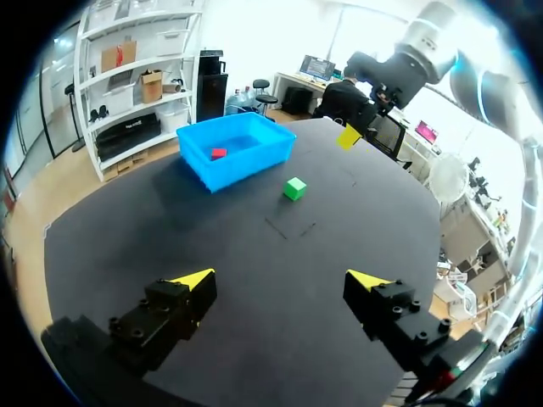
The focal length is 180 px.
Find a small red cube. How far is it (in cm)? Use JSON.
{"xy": [217, 153], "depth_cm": 34.4}
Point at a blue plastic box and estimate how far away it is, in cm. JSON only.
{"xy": [255, 147], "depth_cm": 32.0}
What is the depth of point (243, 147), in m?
0.434
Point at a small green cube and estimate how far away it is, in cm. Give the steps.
Position in the image: (294, 186)
Edges: (287, 196), (302, 181)
Span in pixels = sqrt((302 - 287)^2 + (196 - 181)^2) = 21 px
Real span ≈ 4.1 cm
Depth = focal length * real span / span in pixels = 180 * 4.1 / 21 = 35.1 cm
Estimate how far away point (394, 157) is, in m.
1.293
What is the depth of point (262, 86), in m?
2.004
